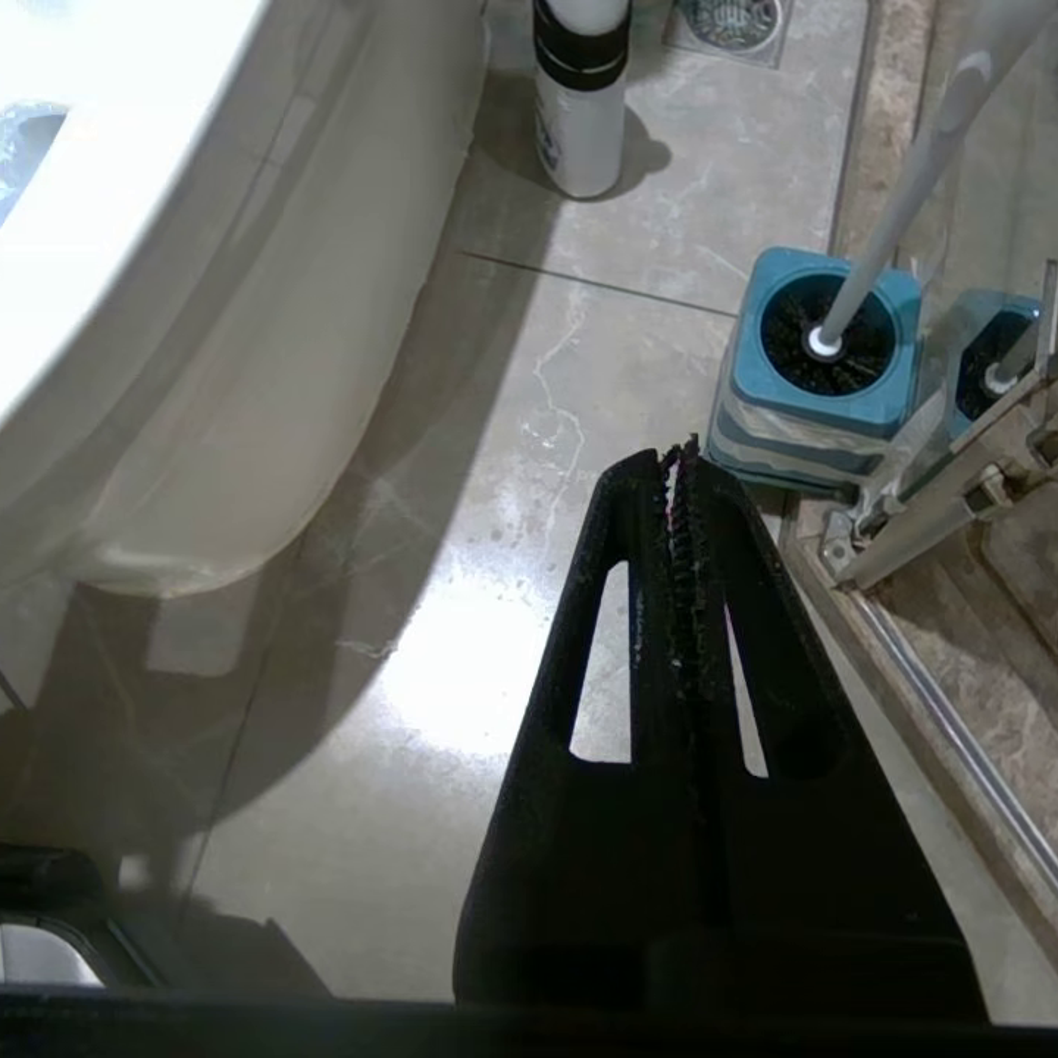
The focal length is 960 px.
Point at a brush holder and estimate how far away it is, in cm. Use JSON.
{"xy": [826, 351], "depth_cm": 53.5}
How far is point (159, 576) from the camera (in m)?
0.602
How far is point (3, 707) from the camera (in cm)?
64.0
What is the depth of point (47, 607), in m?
0.659
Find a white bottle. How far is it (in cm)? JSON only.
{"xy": [582, 90], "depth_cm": 61.4}
